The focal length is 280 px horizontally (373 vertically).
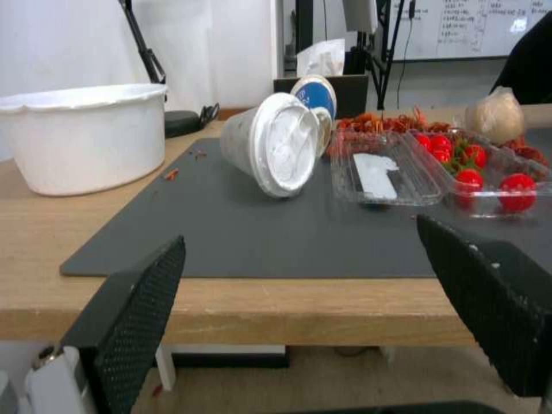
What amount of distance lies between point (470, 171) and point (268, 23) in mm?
570

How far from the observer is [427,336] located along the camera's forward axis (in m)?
0.18

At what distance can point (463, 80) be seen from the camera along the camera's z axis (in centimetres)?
260.6

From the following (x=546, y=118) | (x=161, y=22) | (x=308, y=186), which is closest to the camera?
(x=308, y=186)

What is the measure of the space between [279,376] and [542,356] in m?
1.11

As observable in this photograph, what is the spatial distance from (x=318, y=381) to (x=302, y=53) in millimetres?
865

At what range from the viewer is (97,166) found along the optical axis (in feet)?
1.22

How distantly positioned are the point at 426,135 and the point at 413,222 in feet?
0.67

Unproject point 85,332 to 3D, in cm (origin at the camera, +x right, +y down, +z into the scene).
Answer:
(-4.7, 2.3, 6.9)

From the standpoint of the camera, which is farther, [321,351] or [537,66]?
[537,66]

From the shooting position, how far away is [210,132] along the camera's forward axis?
2.129 feet

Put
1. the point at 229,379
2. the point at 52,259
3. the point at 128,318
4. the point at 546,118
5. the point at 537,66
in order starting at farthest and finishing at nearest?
the point at 537,66
the point at 229,379
the point at 546,118
the point at 52,259
the point at 128,318

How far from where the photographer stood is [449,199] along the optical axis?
0.28m

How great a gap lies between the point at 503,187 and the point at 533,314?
0.25m

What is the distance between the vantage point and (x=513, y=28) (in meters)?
2.31

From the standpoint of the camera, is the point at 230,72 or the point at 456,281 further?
the point at 230,72

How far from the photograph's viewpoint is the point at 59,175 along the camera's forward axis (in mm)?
364

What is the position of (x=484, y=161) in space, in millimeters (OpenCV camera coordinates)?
(256, -44, 337)

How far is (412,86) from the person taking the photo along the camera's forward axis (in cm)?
264.3

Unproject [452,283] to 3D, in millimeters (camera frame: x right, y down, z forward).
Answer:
(60, 19, 93)

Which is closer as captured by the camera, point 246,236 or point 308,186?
point 246,236

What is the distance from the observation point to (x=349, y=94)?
68.2 cm

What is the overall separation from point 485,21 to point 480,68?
364 mm
